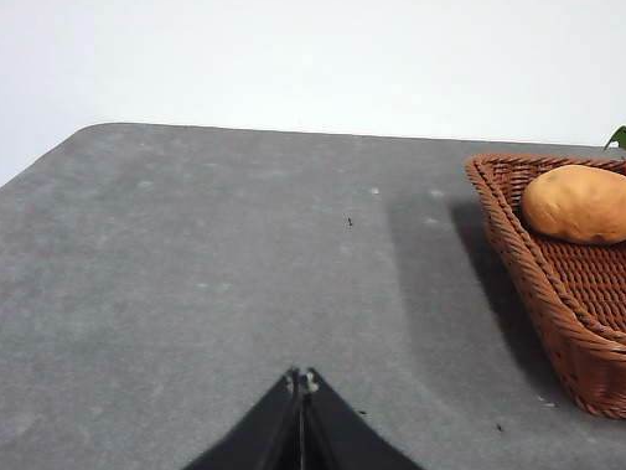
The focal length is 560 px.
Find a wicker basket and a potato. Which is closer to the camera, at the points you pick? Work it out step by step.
Wicker basket: at (608, 309), depth ≈ 38.3 cm
Potato: at (574, 203), depth ≈ 44.0 cm
Compare the depths: 38.3 < 44.0
Closer: wicker basket
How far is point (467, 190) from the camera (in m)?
0.596
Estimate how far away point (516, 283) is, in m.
0.398
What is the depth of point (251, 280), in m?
0.420
